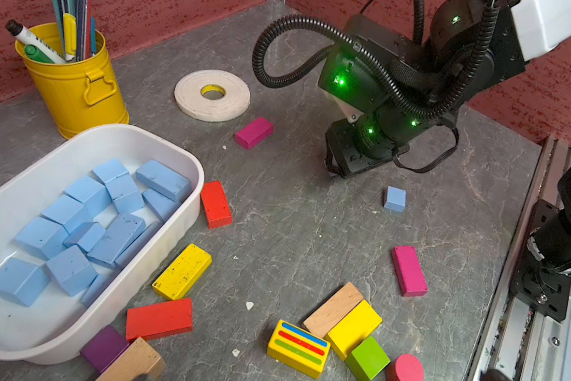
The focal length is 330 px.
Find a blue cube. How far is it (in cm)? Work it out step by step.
Position in the image: (71, 269)
Endpoints: (60, 254), (85, 288)
Apparent span = sqrt((85 - 60)^2 + (288 - 254)^2) = 42 px
Actual span ≈ 4.1 cm
Depth = focal length * actual span / apparent span = 330 * 4.1 / 42 = 32.2 cm
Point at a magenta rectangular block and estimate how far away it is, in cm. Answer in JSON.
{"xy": [413, 285], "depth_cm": 40.0}
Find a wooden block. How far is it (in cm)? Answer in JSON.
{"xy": [139, 361], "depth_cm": 29.1}
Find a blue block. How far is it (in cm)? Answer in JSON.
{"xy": [20, 281], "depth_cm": 31.0}
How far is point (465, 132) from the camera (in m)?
0.64
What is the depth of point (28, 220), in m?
0.36
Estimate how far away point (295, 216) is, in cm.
44.9
